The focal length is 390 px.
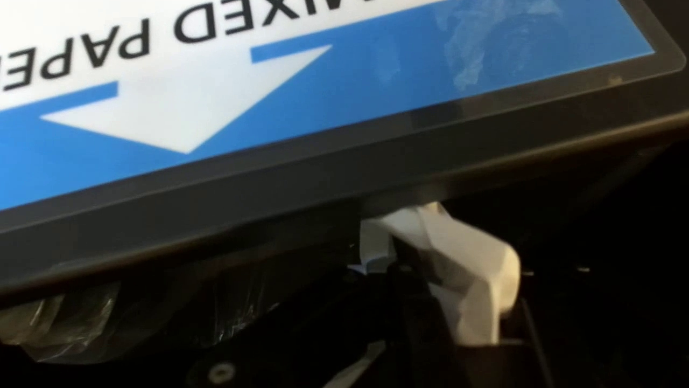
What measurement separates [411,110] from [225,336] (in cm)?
44.4

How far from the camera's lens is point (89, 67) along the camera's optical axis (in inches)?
5.42

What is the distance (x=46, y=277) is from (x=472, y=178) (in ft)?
0.416

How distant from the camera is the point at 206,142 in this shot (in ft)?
0.398

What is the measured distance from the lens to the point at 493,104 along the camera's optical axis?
117 mm

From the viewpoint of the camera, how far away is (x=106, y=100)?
13.1 centimetres

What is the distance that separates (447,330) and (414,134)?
55 mm

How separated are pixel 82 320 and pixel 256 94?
0.791ft

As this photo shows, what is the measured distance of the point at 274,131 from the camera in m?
0.120

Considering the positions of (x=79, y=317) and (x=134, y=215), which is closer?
(x=134, y=215)

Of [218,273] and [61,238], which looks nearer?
[61,238]

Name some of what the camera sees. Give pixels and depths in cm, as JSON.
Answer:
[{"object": "held paper", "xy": [476, 280], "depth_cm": 11.0}]

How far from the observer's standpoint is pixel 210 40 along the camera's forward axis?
136mm

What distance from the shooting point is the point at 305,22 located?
0.444 ft

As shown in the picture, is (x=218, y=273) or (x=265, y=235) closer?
(x=265, y=235)

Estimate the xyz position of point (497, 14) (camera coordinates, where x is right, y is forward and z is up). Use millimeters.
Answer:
(49, 129, 59)

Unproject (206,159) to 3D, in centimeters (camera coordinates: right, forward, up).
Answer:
(-4.2, 11.9, 1.1)

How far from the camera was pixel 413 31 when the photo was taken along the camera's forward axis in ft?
0.425
